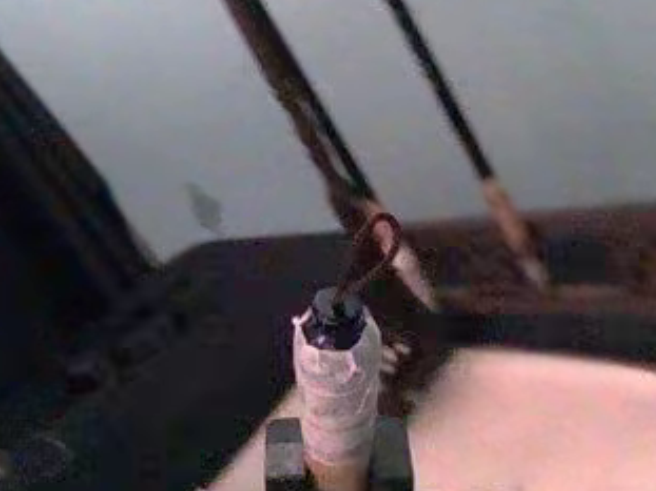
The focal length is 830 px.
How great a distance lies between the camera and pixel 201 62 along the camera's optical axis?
774mm

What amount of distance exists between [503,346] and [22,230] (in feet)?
2.399

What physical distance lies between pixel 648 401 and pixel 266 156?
483mm

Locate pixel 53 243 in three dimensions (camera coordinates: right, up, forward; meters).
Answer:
(-0.356, 0.003, 1.069)

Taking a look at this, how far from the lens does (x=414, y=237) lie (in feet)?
1.517

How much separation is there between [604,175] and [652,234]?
0.223 m

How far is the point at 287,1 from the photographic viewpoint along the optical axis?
2.119 ft

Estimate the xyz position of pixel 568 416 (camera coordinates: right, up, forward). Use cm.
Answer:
(12.2, -8.6, 43.6)

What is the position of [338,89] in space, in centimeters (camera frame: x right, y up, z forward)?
(0.8, 13.0, 68.3)

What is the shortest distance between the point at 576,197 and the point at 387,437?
48.1 cm

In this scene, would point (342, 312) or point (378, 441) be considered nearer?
point (342, 312)

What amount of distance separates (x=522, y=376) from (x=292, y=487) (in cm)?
35.6

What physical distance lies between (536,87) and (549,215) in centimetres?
19.0

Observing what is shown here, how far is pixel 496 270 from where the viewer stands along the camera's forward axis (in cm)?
43.6

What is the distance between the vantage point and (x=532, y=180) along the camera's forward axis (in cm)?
61.5

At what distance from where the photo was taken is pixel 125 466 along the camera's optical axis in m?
0.646

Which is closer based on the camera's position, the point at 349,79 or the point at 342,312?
the point at 342,312

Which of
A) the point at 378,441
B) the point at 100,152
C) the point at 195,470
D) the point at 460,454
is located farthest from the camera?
the point at 100,152

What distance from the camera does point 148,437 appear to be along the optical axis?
2.178ft

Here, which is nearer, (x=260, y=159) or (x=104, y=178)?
(x=260, y=159)

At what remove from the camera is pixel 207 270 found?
909mm

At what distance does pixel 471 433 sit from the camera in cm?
46.8

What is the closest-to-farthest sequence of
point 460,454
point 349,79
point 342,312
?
point 342,312, point 460,454, point 349,79
